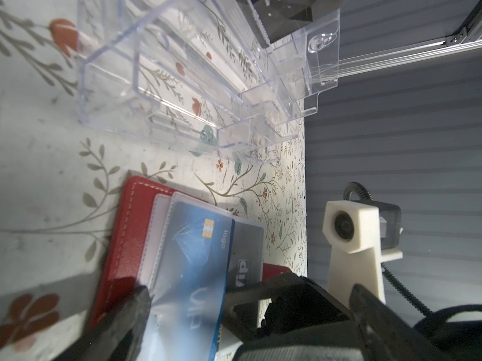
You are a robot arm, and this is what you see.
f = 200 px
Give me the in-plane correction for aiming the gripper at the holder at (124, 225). left by 5.3 centimeters, up by 3.3 centimeters
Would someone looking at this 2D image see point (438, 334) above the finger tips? no
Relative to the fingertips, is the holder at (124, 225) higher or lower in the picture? higher
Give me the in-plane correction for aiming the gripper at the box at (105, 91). left by 6.2 centimeters, up by 8.1 centimeters
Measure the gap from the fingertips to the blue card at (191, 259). 3.8 centimeters
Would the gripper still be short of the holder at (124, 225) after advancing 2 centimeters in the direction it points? no
